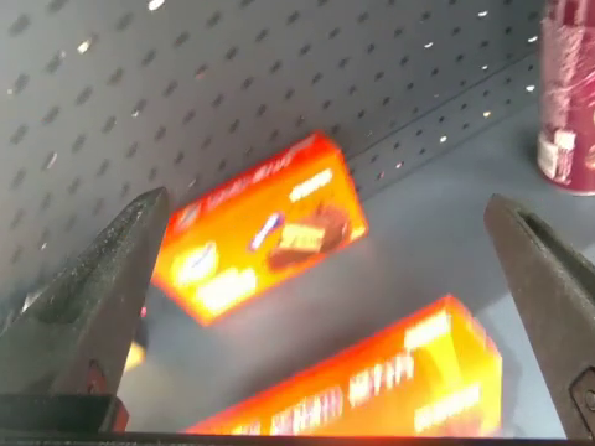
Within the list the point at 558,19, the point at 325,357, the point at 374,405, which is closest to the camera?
the point at 374,405

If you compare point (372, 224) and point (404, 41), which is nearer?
point (404, 41)

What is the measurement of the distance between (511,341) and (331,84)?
23.0cm

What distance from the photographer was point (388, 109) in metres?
0.36

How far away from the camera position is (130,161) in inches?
11.87

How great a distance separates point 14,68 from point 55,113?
0.107ft

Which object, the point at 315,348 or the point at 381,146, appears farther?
the point at 381,146

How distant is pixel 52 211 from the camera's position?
0.30 metres

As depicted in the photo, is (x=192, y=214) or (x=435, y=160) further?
(x=435, y=160)

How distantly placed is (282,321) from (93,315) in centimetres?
28.4

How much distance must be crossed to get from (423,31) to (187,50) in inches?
7.34

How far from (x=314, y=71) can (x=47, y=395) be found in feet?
0.96

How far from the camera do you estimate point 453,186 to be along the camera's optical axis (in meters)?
0.38

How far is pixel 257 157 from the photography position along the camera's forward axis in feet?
1.11

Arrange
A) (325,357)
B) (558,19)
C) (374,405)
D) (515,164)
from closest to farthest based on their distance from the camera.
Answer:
(374,405), (558,19), (325,357), (515,164)

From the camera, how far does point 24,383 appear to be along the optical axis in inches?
2.54

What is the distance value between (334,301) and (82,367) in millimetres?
286

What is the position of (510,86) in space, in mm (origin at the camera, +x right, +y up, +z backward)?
(205, 132, -390)

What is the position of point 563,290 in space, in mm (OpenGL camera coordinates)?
(58, -15, -87)

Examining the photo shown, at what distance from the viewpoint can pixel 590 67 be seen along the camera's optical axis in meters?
0.25

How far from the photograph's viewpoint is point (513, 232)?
108mm

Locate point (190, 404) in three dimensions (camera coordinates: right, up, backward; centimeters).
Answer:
(-8.8, -15.0, -33.0)

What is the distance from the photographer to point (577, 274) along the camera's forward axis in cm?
9.1
